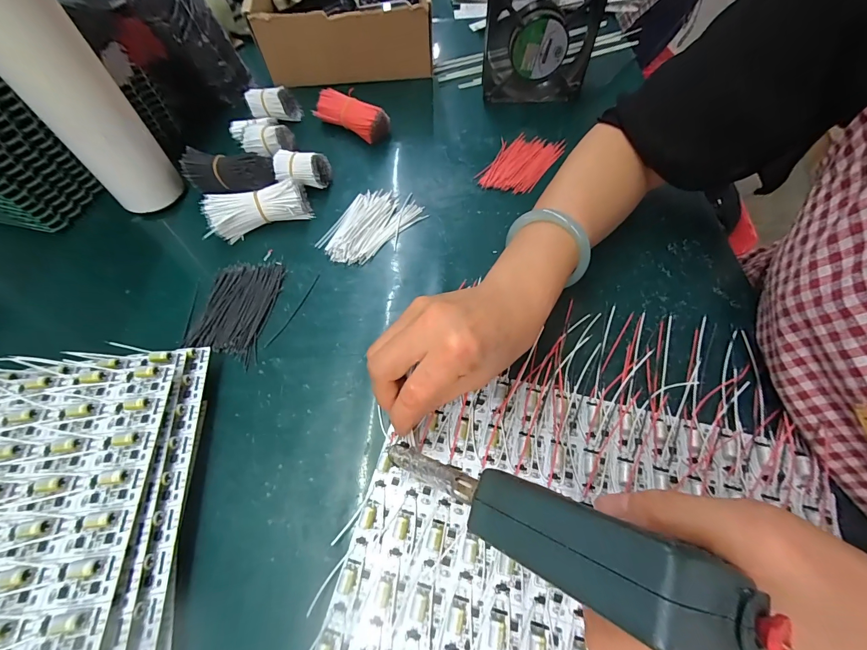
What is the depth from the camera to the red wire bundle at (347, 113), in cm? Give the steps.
Edges: (317, 102), (390, 131)
Real span across the line of sight ≈ 9.2 cm
Span in the image = √((390 - 317)² + (131 - 102)²) = 79 px
Focal length ≈ 370 px
Depth = focal length × real span / span in the image = 370 × 9.2 / 79 = 43.1 cm
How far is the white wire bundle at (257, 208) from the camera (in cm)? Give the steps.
Edges: (206, 224), (310, 204)
Real span across the line of sight ≈ 10.4 cm
Span in the image = √((310 - 206)² + (224 - 204)²) = 106 px
Depth = focal length × real span / span in the image = 370 × 10.4 / 106 = 36.3 cm
